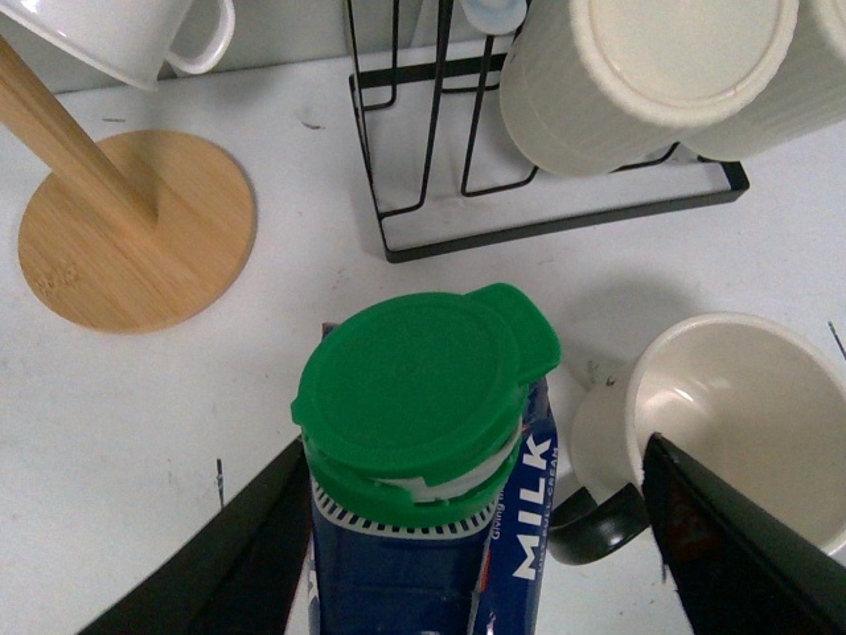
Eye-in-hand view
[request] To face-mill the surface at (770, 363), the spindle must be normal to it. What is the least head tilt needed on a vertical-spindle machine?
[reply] 86 deg
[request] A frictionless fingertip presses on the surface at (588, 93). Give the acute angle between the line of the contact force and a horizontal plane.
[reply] 15 deg
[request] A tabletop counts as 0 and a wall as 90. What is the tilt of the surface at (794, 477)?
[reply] 85 deg
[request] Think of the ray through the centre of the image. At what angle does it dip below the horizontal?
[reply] 71 deg
